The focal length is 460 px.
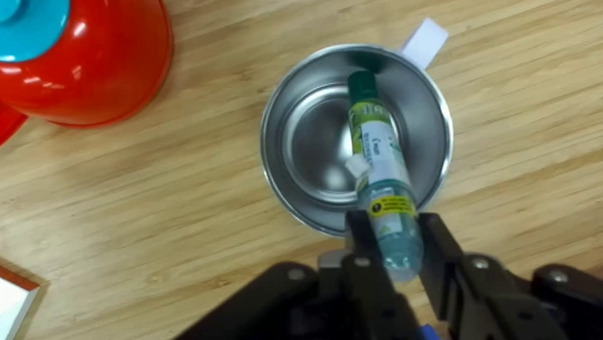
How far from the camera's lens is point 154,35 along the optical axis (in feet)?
0.883

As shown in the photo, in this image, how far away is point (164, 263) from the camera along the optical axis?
30.9cm

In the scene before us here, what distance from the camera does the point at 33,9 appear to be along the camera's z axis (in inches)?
8.46

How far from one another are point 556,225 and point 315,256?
0.161 metres

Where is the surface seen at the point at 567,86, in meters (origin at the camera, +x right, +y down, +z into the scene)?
(0.172, -0.054, 0.298)

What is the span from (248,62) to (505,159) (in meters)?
0.179

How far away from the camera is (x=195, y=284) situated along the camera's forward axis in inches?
12.16

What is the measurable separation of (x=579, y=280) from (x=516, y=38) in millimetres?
225

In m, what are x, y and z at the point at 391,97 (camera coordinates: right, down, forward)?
(0.046, -0.038, 0.239)

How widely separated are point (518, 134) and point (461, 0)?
9.4 centimetres

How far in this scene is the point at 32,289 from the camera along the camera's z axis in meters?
0.302

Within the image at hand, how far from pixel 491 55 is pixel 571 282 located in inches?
8.56

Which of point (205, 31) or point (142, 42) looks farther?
point (205, 31)

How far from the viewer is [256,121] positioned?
0.304 m

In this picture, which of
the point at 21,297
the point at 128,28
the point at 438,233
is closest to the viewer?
the point at 438,233

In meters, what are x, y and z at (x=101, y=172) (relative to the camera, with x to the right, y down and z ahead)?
(-0.131, 0.002, 0.307)

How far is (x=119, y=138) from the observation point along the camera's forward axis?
30.6cm

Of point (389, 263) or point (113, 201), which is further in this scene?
point (113, 201)

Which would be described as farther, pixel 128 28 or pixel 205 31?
pixel 205 31

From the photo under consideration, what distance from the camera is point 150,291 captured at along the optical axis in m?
0.310

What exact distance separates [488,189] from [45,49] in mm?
264

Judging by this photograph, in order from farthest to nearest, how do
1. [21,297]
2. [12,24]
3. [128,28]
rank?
[21,297] → [128,28] → [12,24]

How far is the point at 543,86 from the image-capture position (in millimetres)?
298
